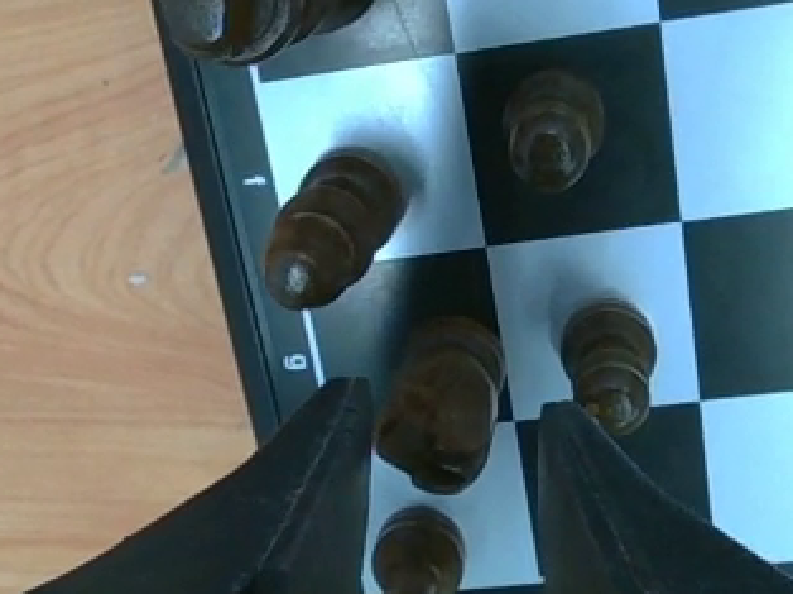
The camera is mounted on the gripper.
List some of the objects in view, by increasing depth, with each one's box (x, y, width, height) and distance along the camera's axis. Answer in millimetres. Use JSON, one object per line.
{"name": "dark brown chess piece", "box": [503, 68, 103, 124], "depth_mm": 146}
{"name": "dark brown chess piece", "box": [263, 149, 144, 162], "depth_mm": 155}
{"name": "dark brown chess piece", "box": [376, 316, 129, 179], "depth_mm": 155}
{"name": "dark brown chess piece", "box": [558, 301, 99, 136], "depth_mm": 168}

